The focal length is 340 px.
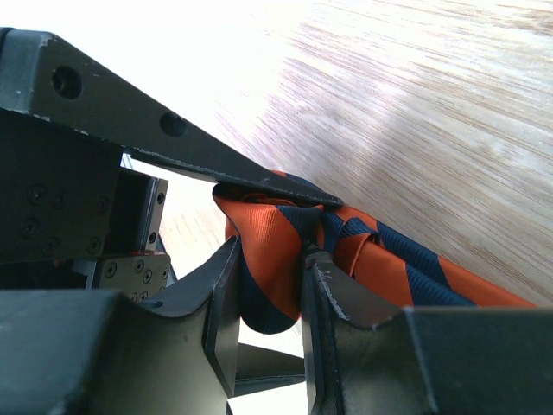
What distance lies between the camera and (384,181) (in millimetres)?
135

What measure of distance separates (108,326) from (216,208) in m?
0.235

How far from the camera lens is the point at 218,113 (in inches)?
10.43

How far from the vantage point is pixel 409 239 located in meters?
0.123

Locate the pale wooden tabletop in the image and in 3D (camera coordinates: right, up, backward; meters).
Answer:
(415, 104), at (0.051, 0.038, -0.124)

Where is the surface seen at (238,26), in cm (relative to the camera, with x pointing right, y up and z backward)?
(-2.8, 12.8, -23.9)

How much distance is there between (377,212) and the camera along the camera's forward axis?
13.8 centimetres

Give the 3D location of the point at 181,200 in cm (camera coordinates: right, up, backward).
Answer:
(-9.4, 0.7, -33.2)

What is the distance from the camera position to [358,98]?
0.482 ft

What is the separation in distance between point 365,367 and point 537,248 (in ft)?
0.243

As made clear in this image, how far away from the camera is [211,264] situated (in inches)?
4.31

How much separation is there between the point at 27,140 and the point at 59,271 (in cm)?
5.6

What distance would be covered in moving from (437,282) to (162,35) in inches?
15.99

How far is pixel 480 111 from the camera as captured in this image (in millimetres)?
105

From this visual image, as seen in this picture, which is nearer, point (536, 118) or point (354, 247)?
point (536, 118)

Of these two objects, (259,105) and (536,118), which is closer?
(536,118)

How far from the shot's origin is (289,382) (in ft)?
0.464

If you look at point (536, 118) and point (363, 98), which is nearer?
point (536, 118)
